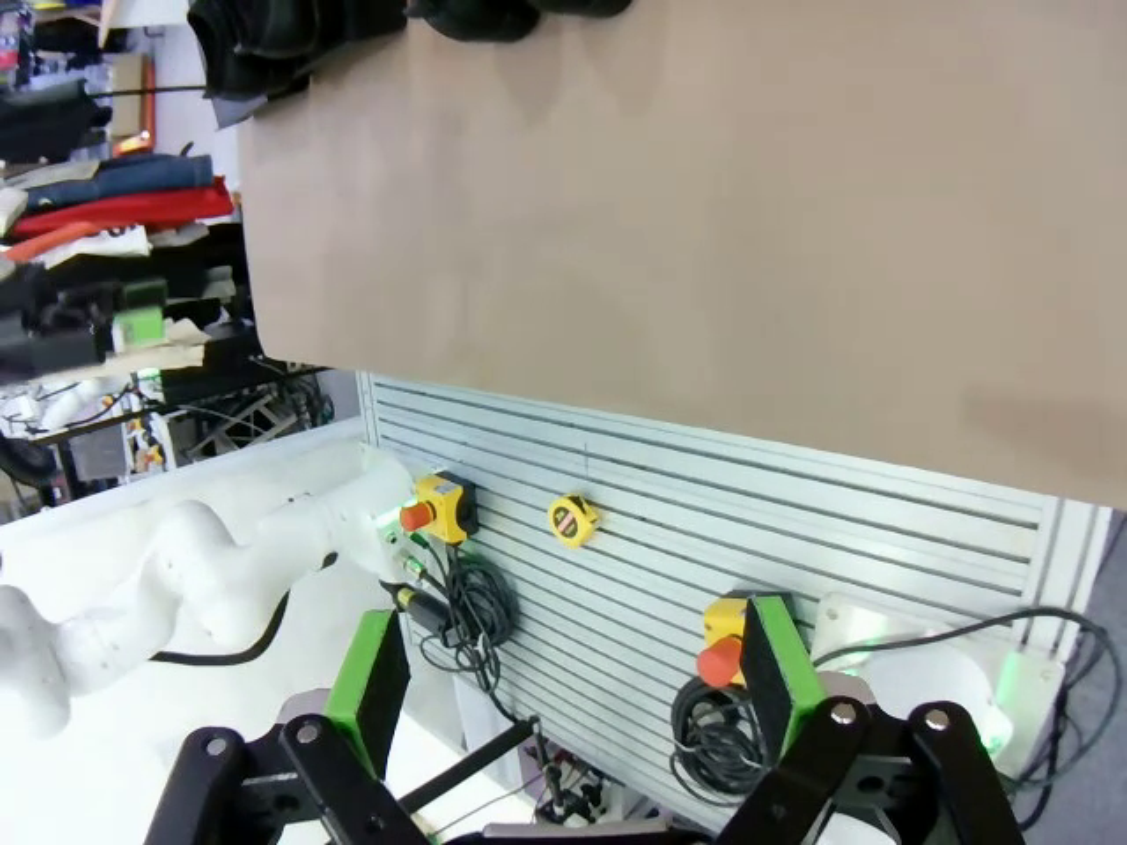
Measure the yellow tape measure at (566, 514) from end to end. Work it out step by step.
Physical size ~ 5.9 cm
Endpoints: (554, 502), (589, 537)
Size in the image = sqrt((589 - 554)**2 + (537 - 502)**2) = 49 px
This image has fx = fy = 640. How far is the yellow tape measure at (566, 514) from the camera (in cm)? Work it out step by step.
Depth = focal length * physical size / size in the image = 640 * 5.9 / 49 = 77.1 cm
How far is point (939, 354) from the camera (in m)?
0.310
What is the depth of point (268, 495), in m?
1.925
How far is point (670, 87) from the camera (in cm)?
37.7
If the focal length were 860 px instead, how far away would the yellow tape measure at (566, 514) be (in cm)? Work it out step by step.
Depth = focal length * physical size / size in the image = 860 * 5.9 / 49 = 103.6 cm
